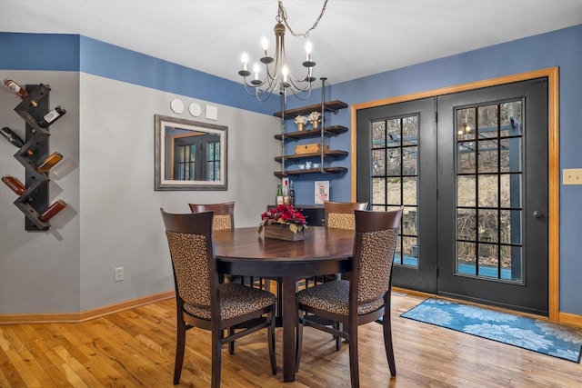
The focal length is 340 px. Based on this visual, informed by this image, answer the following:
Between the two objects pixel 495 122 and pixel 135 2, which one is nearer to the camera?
pixel 135 2

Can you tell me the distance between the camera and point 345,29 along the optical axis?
285cm

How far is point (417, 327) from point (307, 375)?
118cm

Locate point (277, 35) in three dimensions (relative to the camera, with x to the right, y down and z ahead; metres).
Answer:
(-0.09, -1.05, 2.24)

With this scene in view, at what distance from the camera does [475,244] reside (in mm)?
3289

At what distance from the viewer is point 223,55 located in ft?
11.1

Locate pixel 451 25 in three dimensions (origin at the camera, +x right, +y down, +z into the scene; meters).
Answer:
(1.33, -1.39, 2.79)

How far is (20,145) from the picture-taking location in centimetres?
284

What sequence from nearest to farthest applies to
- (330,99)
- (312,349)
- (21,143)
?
(312,349) < (21,143) < (330,99)

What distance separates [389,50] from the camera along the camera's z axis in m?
3.28

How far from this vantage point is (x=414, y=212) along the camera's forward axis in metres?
3.68

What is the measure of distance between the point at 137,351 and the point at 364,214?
1.86 metres

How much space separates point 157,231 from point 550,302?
365cm

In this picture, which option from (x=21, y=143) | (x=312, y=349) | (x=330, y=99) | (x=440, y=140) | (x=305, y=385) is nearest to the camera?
(x=305, y=385)

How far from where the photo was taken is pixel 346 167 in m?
4.14

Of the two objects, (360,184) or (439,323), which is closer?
(439,323)

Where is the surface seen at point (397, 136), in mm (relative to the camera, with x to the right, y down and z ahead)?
(1192, -639, 3762)

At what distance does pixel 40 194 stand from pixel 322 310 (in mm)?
2587

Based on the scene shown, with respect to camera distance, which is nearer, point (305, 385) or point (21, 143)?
point (305, 385)

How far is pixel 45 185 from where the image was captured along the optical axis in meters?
2.87

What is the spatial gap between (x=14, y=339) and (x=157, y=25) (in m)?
2.68

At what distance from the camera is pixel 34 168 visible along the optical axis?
2.80m

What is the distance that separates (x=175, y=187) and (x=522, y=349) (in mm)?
3288
